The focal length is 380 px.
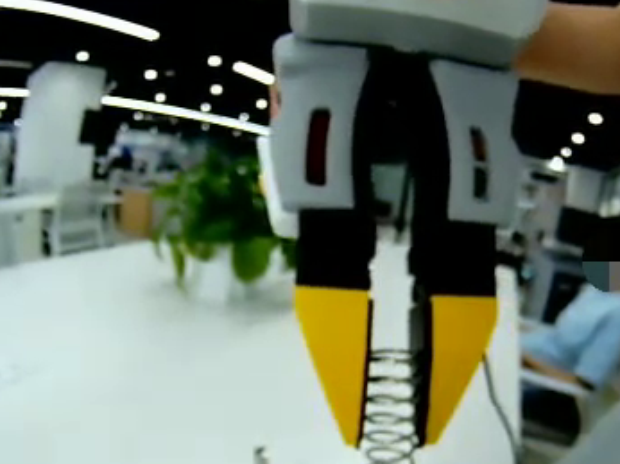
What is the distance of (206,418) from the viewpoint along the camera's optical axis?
366mm

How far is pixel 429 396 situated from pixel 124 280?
2.846ft

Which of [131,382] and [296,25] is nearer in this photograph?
[296,25]

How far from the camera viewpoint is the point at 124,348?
0.495 meters

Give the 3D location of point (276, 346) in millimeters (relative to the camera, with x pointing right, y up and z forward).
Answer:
(-54, -174, 567)

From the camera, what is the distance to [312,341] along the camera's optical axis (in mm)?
100

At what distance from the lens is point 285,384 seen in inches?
17.89

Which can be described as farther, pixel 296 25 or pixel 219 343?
pixel 219 343

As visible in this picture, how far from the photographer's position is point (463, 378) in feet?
0.315

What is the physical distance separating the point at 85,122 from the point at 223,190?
3388 millimetres

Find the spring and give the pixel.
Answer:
[386,434]

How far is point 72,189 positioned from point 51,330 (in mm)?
2672

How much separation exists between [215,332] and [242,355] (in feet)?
0.304

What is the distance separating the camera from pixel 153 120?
5608 millimetres

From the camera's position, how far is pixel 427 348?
9.9cm

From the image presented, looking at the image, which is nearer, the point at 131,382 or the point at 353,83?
the point at 353,83

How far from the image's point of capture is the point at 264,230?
0.681m

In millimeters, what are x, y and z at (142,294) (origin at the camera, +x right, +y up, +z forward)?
(-353, -115, 735)
